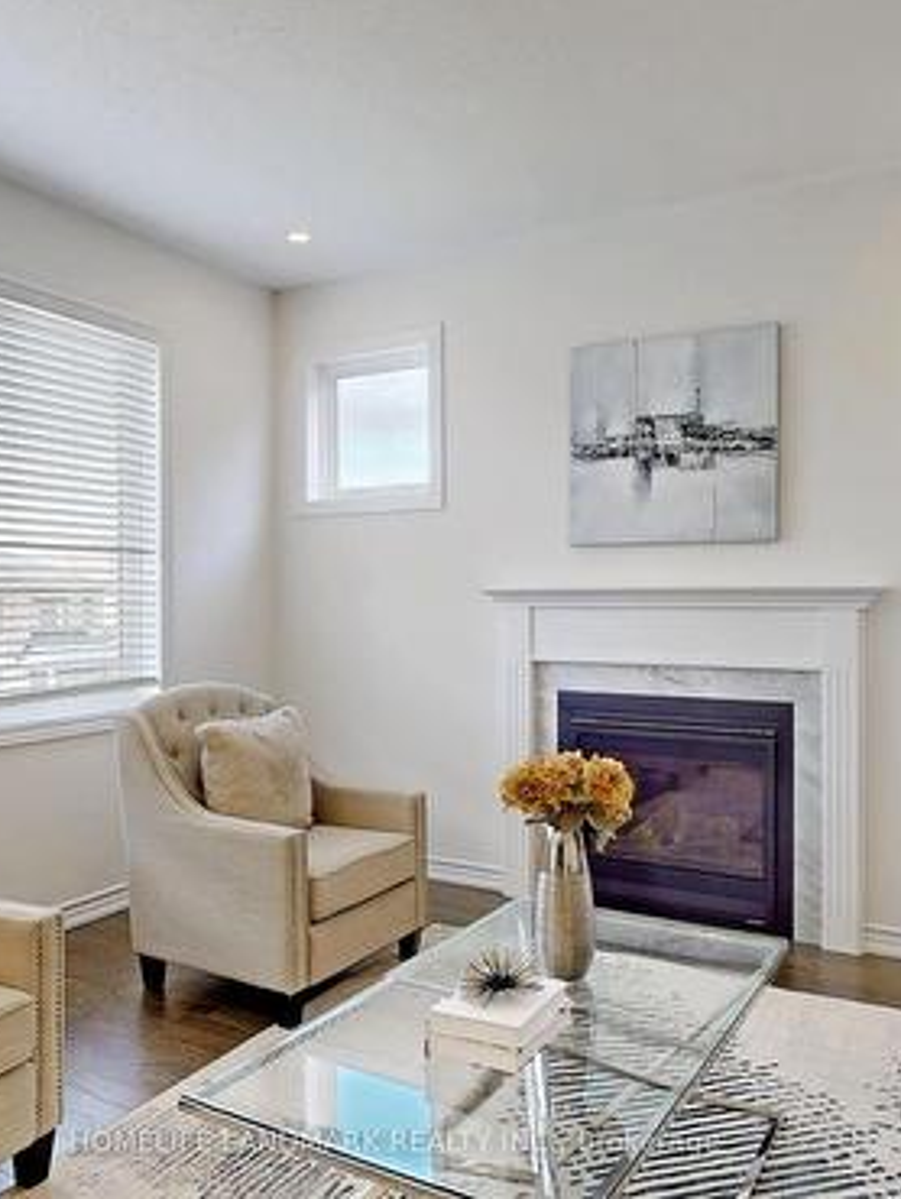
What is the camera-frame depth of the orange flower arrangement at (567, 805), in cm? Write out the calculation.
Edges: (498, 798), (634, 798)
Actual size parallel to the image plane ≈ 30.5 cm
Size in the image = 634 − 498 = 136 px
Focal length ≈ 990 px
Depth = focal length × actual size ÷ size in the image = 990 × 30.5 ÷ 136 = 222.0 cm
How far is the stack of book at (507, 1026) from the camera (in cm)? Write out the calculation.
Edges: (425, 1039), (569, 1018)
Actual size parallel to the image plane ≈ 27.5 cm
Size in the image = √((569 − 425)² + (1039 − 1018)²) = 146 px
Depth = focal length × actual size ÷ size in the image = 990 × 27.5 ÷ 146 = 186.5 cm
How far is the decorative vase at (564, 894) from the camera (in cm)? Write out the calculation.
Edges: (559, 828), (567, 982)
Actual size parallel to the image plane ≈ 34.7 cm
Size in the image = √((567 − 559)² + (982 − 828)²) = 154 px
Depth = focal length × actual size ÷ size in the image = 990 × 34.7 ÷ 154 = 223.1 cm
